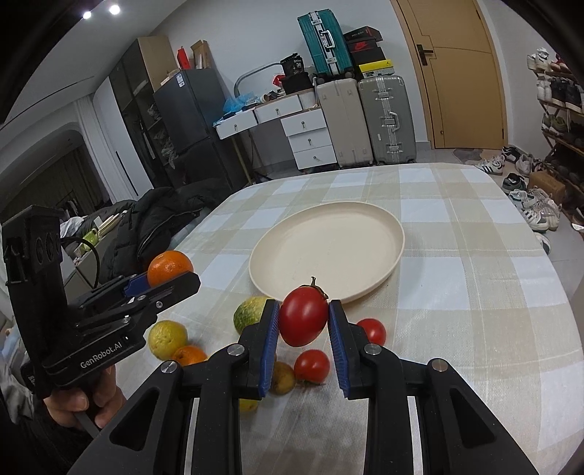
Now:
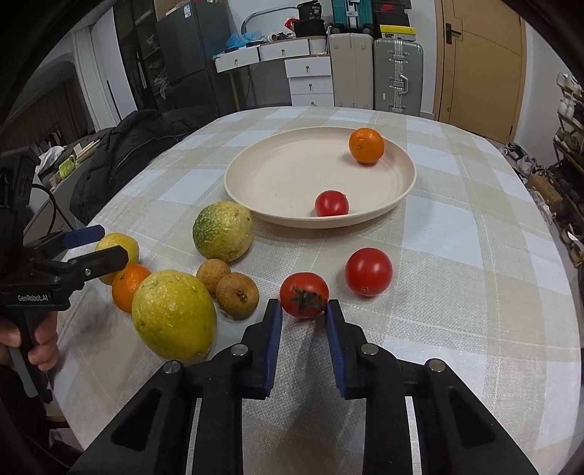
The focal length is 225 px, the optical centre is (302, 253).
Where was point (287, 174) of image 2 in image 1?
[301, 257]
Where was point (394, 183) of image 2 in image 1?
[388, 251]
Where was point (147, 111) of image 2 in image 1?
[162, 189]
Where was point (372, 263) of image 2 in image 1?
[368, 331]
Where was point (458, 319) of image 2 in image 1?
[446, 358]
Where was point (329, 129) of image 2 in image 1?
[330, 205]
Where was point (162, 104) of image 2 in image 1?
[173, 174]
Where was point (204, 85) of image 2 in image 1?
[210, 153]
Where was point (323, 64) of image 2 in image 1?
[316, 117]
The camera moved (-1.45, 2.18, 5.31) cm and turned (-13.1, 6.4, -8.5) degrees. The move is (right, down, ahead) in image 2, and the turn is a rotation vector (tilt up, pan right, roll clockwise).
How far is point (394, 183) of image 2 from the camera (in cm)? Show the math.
In image 1: (388, 251)
Lens distortion: too large to triangulate
Depth ≈ 20.9 cm
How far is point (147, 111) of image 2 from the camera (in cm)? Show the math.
In image 1: (162, 189)
Lens distortion: too large to triangulate
Depth ≈ 56.4 cm
